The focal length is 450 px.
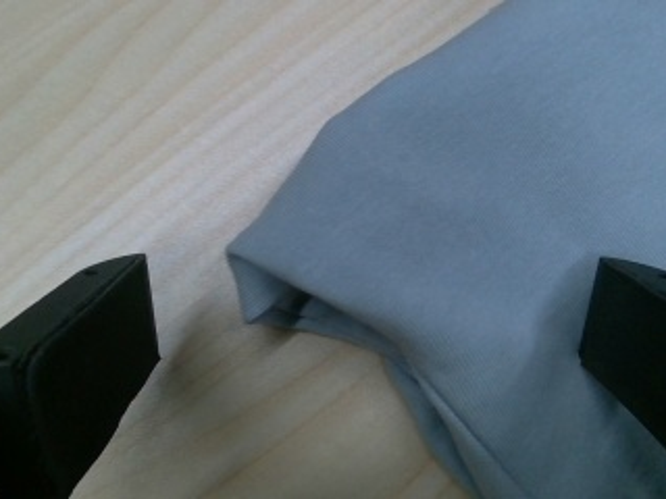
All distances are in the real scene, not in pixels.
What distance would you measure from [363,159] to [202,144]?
46 millimetres

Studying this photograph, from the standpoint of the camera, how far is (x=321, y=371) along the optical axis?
0.332ft

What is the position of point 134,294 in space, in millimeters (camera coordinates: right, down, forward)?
(-35, 8, 80)

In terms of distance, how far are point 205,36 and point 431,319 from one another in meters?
0.100

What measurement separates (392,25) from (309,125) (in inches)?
1.54

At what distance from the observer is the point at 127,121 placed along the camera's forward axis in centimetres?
12.0

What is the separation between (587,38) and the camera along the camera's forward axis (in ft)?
0.394

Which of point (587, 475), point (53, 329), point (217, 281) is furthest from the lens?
point (217, 281)

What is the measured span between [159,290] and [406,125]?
69 mm

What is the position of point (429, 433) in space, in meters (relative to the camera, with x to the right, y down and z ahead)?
(0.021, 0.039, 0.097)

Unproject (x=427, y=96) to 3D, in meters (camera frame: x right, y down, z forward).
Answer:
(0.023, -0.037, 0.110)

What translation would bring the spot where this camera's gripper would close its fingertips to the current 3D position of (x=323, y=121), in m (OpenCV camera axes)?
(-0.011, -0.041, 0.005)

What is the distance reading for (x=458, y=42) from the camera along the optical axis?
0.395 ft

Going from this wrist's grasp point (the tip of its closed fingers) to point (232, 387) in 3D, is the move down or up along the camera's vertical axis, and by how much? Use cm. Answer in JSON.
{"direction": "down", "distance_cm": 2.3}

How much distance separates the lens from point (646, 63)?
0.120 m

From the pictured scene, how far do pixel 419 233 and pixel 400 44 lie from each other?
6.1cm

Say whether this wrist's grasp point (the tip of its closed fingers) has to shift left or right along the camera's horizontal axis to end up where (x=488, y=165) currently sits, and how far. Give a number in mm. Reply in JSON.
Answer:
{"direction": "right", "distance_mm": 26}

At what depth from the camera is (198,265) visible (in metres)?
0.109

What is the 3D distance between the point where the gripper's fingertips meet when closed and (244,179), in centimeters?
4.0

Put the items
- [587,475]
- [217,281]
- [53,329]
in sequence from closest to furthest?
[53,329] → [587,475] → [217,281]

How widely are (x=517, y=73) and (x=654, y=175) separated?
0.041 m

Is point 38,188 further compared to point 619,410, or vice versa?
point 38,188

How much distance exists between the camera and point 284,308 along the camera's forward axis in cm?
10.5

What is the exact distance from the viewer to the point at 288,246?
94 millimetres

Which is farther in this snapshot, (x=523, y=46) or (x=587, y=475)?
(x=523, y=46)

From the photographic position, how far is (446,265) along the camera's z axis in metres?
0.095

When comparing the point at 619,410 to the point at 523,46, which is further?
the point at 523,46
